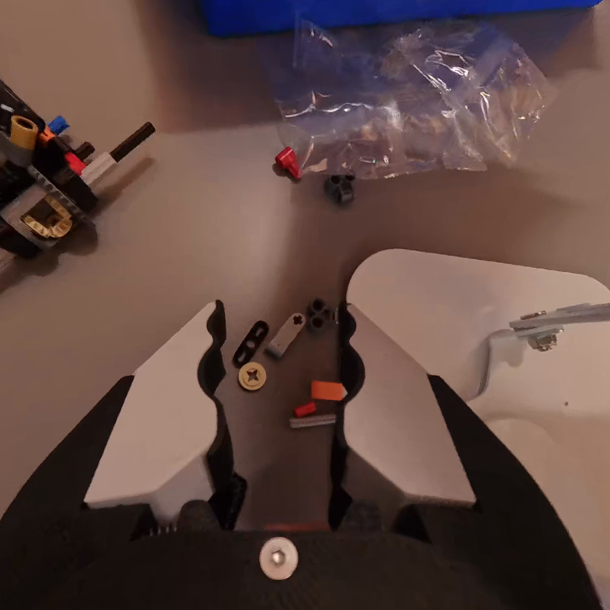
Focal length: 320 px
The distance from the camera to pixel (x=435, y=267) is 0.180 m.
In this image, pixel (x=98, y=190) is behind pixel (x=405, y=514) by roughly 0.091 m.
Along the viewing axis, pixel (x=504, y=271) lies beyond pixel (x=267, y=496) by 0.051 m.
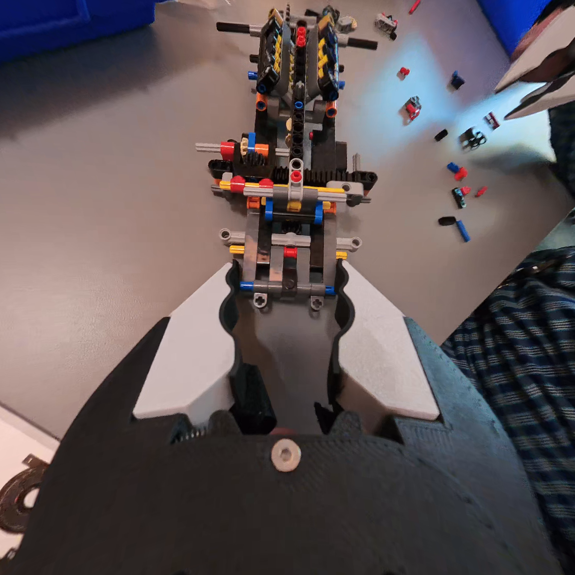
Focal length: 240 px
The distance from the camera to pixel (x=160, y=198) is 0.145 m.
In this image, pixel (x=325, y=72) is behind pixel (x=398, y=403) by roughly 0.085 m.
